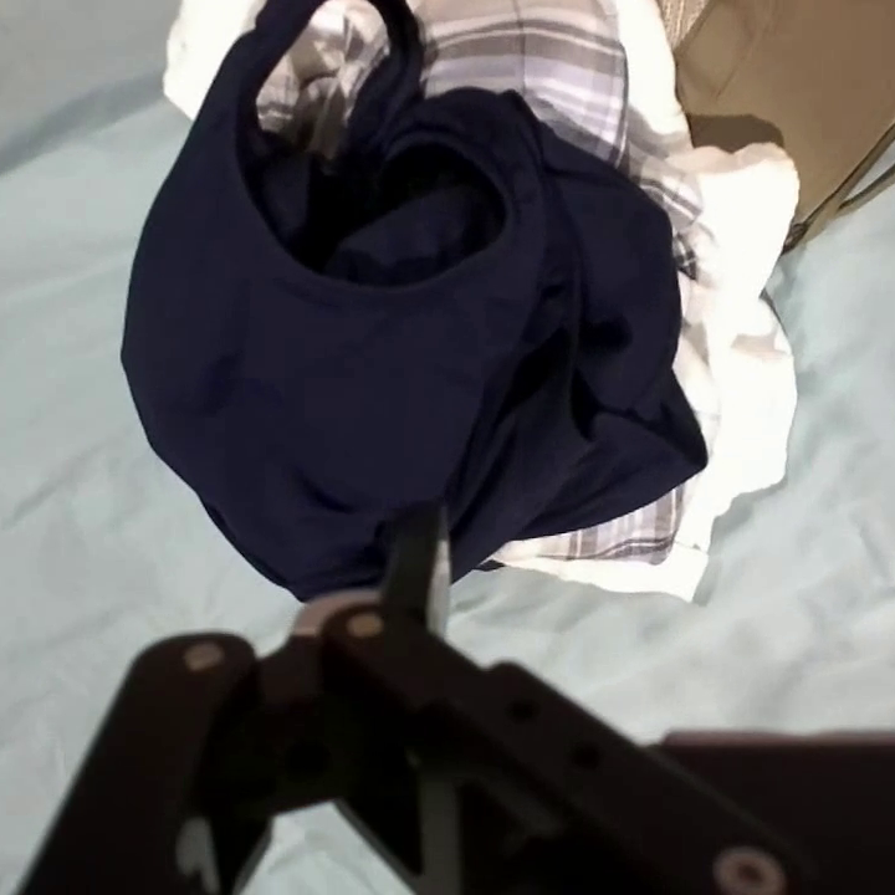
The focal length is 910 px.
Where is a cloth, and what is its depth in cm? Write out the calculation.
Location: (349, 393)
Endpoints: (125, 324), (671, 240)
Size in the image = √((671 − 125)² + (324 − 240)²) = 552 px
Actual size ≈ 20.6 cm
Distance from the camera = focal length × actual size / size in the image = 910 × 20.6 / 552 = 34.0 cm
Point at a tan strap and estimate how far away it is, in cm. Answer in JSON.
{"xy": [847, 197], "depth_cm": 49.5}
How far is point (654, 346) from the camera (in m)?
0.364
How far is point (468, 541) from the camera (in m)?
0.370
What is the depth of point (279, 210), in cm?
31.4
